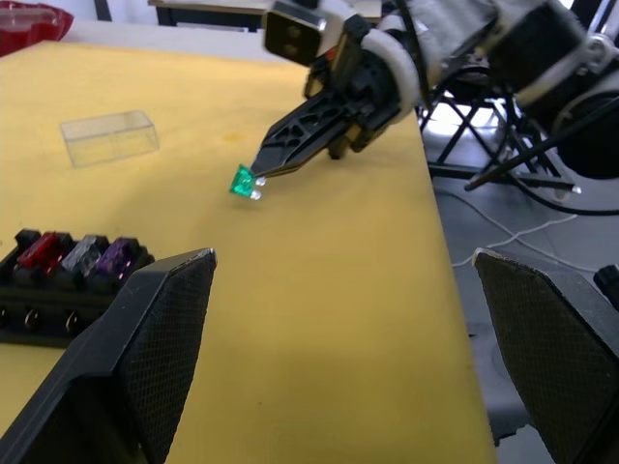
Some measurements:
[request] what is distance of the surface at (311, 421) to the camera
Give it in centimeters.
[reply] 14.5 cm
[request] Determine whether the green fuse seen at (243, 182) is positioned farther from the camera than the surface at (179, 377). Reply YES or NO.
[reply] YES
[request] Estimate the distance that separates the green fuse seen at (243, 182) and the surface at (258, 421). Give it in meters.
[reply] 0.136 m
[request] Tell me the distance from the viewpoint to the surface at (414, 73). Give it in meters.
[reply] 0.240 m
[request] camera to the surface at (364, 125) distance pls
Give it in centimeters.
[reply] 25.2 cm
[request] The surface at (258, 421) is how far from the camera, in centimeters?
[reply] 14.3 cm
